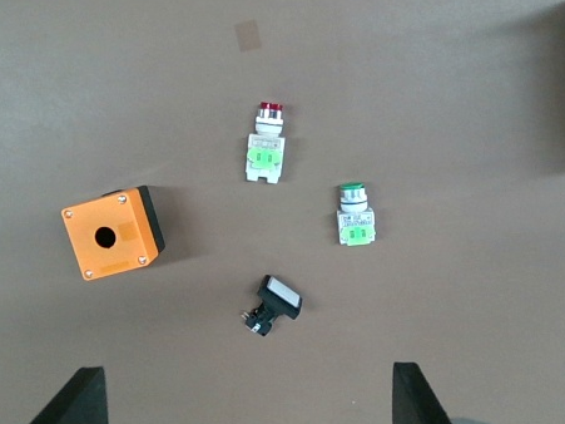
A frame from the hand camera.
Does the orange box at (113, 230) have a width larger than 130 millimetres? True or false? False
